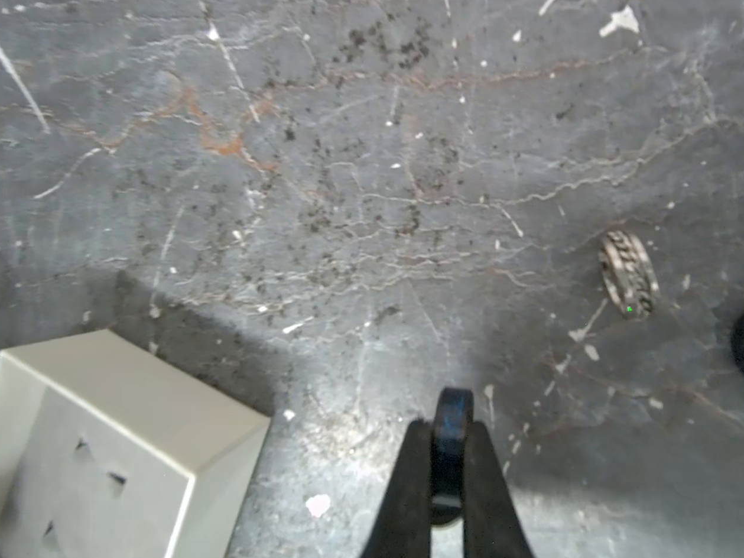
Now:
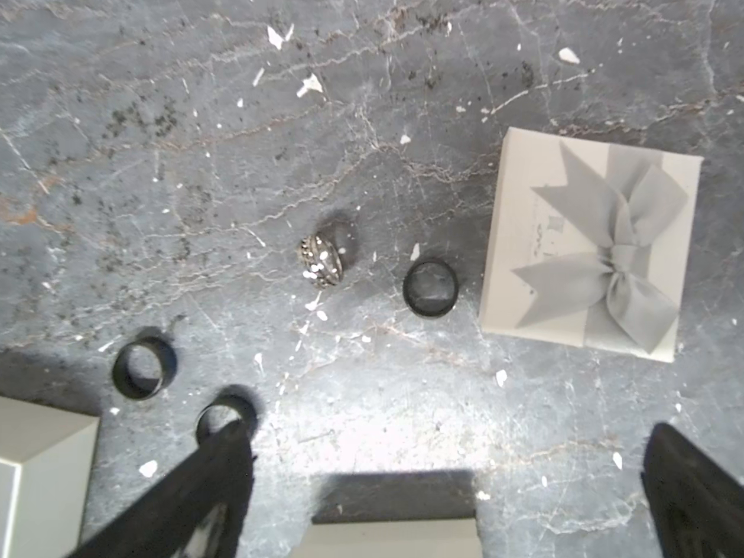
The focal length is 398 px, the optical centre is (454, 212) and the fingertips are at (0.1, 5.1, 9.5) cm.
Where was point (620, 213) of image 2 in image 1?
out of view
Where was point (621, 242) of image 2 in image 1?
out of view
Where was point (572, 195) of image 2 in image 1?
out of view
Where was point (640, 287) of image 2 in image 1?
out of view
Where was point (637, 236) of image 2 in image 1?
out of view
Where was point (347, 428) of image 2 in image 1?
[606, 531]
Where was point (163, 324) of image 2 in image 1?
[369, 315]
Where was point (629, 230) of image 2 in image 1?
out of view
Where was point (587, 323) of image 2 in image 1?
out of view
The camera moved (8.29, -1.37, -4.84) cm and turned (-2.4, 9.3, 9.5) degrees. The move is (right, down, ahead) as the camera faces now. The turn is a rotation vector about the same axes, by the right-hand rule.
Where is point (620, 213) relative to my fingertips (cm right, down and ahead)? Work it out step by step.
Match in image 1: out of view, so can't triangulate
Depth by eye ≈ 15.0 cm
Right of the camera = (x - centre x) * depth / focal length = (620 - 454) * 15.0 / 398 = 6.3 cm
Down from the camera = (y - centre y) * depth / focal length = (213 - 212) * 15.0 / 398 = 0.0 cm
Offset = (right, down, depth) - fingertips = (6.3, 0.0, 15.0) - (0.1, 5.1, 9.5) = (6.2, -5.1, 5.5) cm
If I closed now, would that point be between the fingertips? no
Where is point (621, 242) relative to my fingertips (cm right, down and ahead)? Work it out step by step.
Match in image 1: out of view, so can't triangulate
Depth by eye ≈ 14.9 cm
Right of the camera = (x - centre x) * depth / focal length = (621 - 454) * 14.9 / 398 = 6.3 cm
Down from the camera = (y - centre y) * depth / focal length = (242 - 212) * 14.9 / 398 = 1.1 cm
Offset = (right, down, depth) - fingertips = (6.3, 1.1, 14.9) - (0.1, 5.1, 9.5) = (6.2, -4.0, 5.4) cm
If I closed now, would that point be between the fingertips? no
